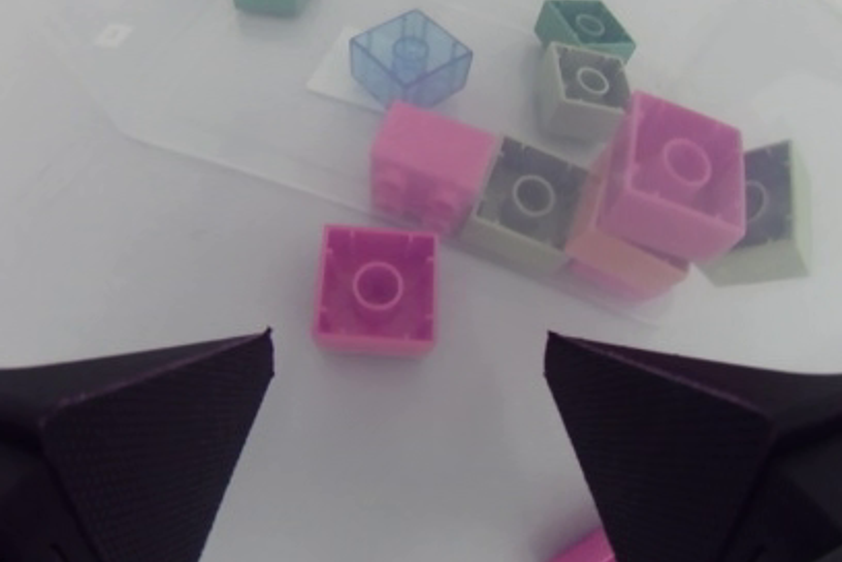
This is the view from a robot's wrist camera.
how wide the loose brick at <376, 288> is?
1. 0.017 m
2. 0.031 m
2

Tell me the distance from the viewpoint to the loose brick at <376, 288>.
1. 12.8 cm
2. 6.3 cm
1

